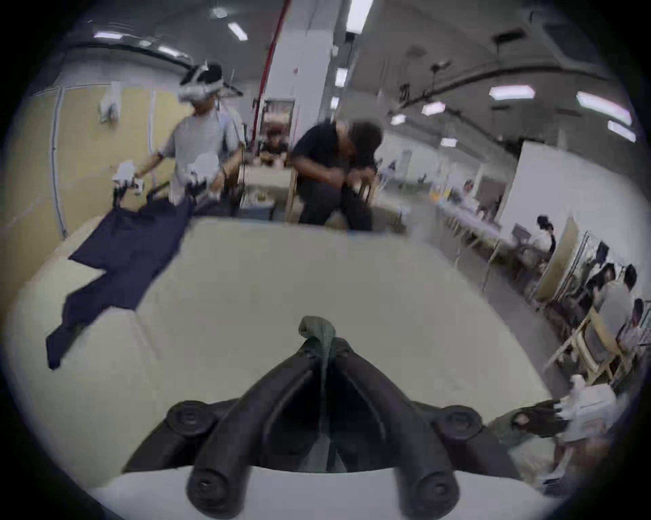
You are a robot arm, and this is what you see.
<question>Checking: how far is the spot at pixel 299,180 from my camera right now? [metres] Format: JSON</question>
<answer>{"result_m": 1.137}</answer>
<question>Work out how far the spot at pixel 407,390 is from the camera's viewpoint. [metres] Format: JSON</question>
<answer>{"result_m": 0.322}</answer>
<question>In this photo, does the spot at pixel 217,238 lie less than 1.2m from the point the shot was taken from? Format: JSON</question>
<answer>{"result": true}</answer>
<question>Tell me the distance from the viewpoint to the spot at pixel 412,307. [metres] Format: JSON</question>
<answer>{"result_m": 0.586}</answer>
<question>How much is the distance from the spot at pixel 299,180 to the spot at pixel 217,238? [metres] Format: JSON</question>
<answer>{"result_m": 0.667}</answer>
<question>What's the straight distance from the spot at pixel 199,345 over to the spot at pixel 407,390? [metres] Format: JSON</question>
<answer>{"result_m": 0.435}</answer>
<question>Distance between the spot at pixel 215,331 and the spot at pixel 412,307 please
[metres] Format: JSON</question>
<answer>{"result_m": 0.572}</answer>
